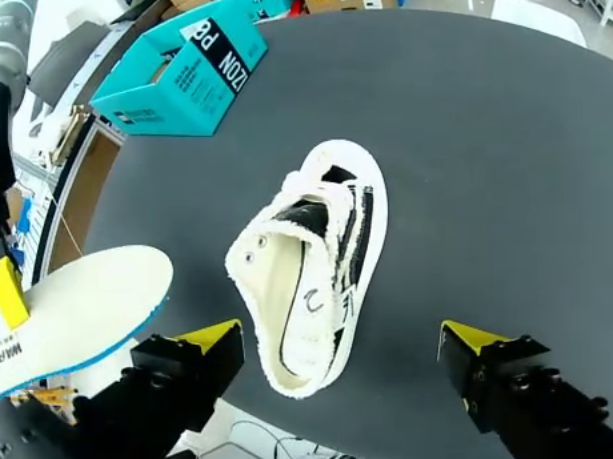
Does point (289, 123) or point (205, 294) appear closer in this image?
point (205, 294)

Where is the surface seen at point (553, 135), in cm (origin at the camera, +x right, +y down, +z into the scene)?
(31.4, -12.0, 23.9)

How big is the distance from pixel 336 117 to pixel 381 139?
0.243 ft

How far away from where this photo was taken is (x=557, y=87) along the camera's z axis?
0.814 feet

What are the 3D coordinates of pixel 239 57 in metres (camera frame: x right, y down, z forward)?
(-0.126, -0.298, 0.417)

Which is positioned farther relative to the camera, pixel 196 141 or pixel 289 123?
pixel 196 141

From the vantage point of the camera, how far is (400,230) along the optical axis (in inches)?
11.11

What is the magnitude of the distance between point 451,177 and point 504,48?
0.928ft

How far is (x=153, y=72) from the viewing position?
577mm

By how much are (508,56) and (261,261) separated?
46.4 cm

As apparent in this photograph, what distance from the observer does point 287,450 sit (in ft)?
2.720

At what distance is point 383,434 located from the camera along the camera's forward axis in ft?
0.732

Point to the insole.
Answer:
(55, 321)

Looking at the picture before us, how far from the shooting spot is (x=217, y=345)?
9.1cm

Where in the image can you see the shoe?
(307, 264)

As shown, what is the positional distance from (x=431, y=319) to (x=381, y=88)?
0.306m

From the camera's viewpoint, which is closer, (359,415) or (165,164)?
(359,415)

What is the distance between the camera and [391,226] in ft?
0.942

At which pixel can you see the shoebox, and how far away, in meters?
[180, 72], 0.331 meters

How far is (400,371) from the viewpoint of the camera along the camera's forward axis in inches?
9.42
